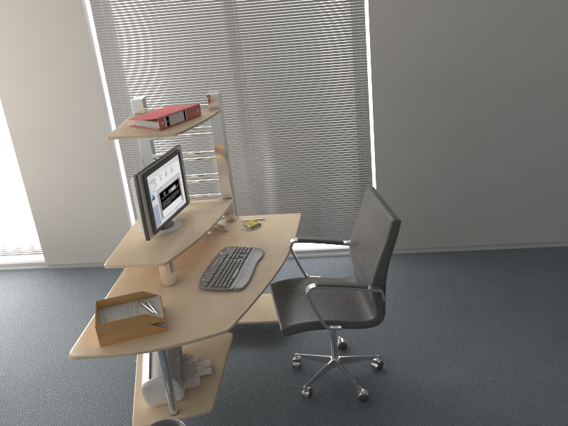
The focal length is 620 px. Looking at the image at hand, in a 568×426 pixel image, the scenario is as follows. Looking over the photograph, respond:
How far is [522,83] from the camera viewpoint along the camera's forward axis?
4.33 metres

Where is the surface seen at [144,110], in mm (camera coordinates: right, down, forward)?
(-847, -620, 3764)

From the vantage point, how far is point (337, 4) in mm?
4289

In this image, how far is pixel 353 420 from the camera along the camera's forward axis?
3.29 m

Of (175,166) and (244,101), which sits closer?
(175,166)

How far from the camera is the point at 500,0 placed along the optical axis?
412 centimetres

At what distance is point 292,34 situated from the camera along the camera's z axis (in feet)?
14.4

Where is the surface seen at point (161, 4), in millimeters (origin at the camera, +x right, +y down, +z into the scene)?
(-874, -1484, 4398)

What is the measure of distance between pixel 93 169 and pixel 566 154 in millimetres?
3584

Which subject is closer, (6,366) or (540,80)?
(6,366)

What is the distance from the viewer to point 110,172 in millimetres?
4888

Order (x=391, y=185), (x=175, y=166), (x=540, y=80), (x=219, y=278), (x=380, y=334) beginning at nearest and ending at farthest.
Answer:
(x=219, y=278) → (x=175, y=166) → (x=380, y=334) → (x=540, y=80) → (x=391, y=185)

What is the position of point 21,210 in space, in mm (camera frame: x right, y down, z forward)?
(-2187, -24, 5187)

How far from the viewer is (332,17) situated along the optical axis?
14.2 ft

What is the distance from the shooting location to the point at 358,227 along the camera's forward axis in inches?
137

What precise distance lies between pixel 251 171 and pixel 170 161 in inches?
54.0

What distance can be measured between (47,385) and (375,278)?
2.15 meters

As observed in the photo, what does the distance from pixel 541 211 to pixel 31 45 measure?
4.00 meters

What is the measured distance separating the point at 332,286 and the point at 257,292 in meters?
0.39

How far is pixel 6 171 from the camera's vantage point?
5.03 m

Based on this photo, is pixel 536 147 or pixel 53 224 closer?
pixel 536 147

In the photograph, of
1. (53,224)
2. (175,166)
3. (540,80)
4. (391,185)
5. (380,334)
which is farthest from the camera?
(53,224)

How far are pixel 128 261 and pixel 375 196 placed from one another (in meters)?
1.36
